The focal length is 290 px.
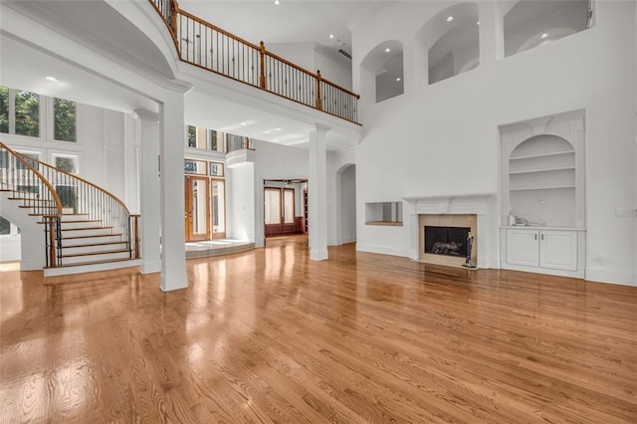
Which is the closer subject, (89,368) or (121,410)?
(121,410)

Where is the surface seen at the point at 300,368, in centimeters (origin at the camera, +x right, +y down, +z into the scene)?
(-14, 120, 220)

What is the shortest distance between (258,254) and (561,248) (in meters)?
6.82

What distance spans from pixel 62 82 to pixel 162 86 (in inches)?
49.4

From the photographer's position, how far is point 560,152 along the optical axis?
539 centimetres

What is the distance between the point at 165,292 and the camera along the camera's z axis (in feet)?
14.6

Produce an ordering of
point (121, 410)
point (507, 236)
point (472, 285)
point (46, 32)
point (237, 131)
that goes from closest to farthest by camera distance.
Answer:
point (121, 410)
point (46, 32)
point (472, 285)
point (507, 236)
point (237, 131)

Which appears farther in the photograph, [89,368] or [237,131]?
[237,131]

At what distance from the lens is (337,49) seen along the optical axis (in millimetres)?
9883

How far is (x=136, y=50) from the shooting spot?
3752 millimetres

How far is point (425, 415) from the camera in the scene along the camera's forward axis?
5.50 ft

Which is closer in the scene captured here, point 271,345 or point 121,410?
point 121,410

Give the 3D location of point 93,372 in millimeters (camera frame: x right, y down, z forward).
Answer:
(-1733, 1236, 2205)

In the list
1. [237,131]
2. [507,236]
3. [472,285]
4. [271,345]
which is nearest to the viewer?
[271,345]

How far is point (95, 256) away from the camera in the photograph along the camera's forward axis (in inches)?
253

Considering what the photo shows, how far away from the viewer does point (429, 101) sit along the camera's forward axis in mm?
6984

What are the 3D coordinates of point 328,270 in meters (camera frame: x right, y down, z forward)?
(0.21, 1.19, 5.86)

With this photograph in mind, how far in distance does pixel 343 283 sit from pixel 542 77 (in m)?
5.30

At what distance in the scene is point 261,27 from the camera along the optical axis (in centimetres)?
847

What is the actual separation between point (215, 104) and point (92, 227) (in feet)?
15.7

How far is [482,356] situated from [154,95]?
5.25 m

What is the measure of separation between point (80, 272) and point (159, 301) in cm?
340

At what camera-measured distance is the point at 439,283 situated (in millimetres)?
4730
